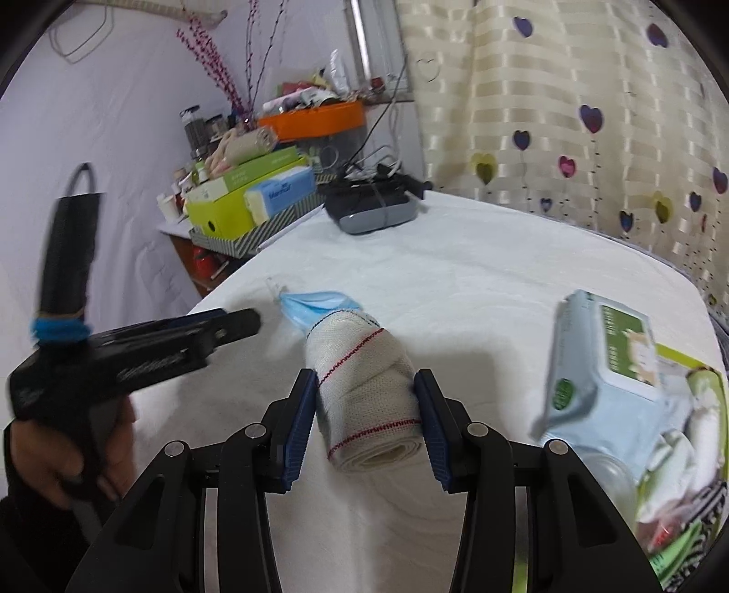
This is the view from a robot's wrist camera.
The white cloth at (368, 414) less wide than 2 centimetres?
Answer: no
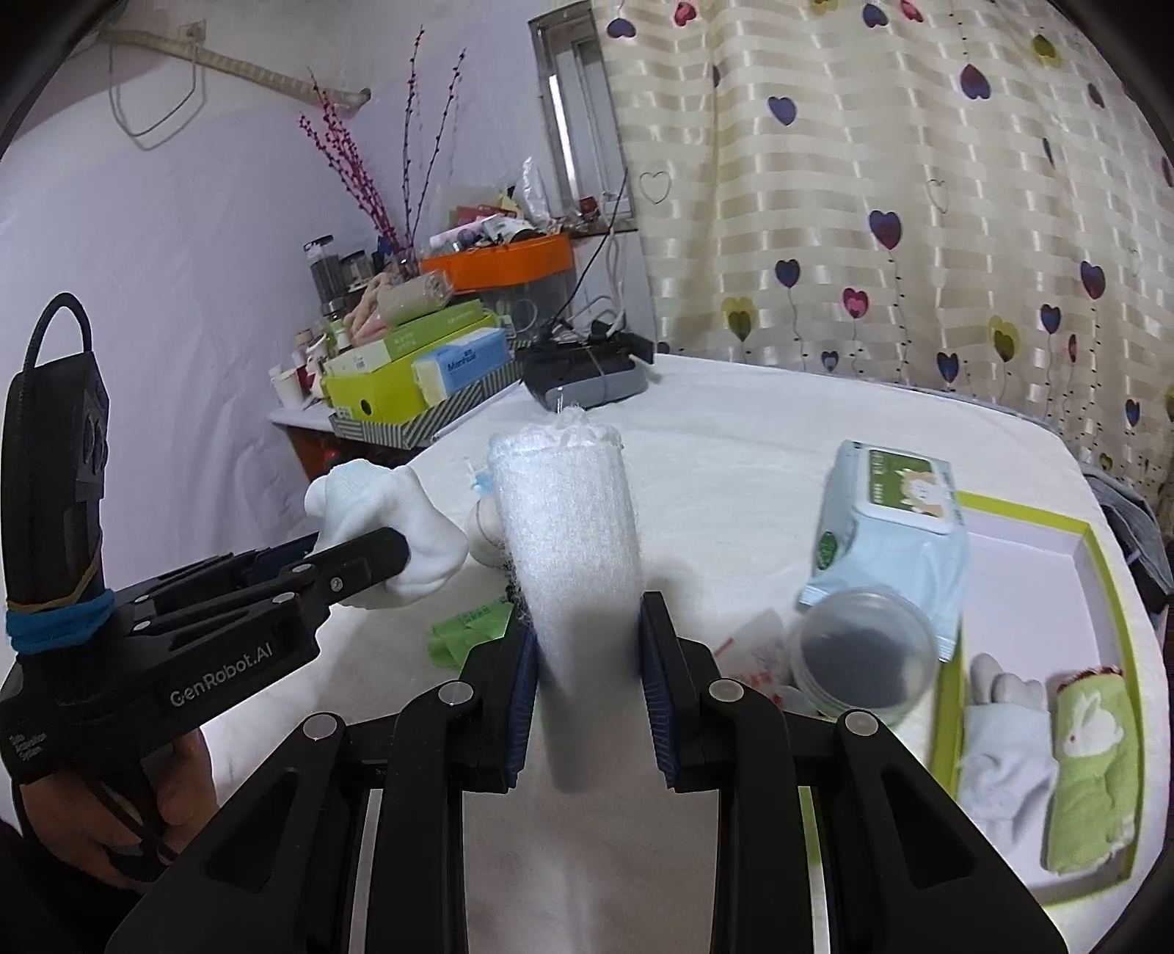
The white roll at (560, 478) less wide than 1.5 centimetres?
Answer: no
